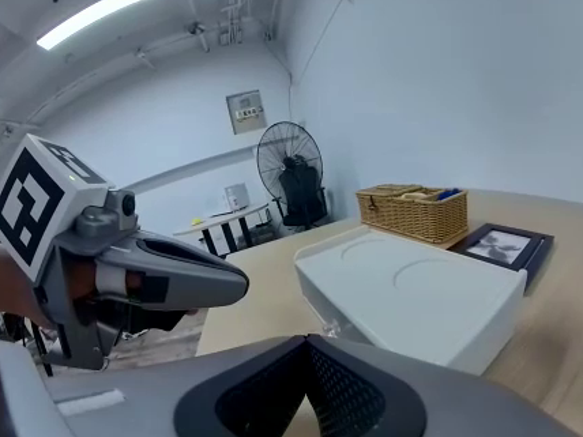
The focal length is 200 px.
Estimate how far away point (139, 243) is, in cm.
13.1
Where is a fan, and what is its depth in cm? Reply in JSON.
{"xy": [289, 157], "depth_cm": 196.0}
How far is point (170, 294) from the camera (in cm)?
11.9
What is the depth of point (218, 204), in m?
1.98
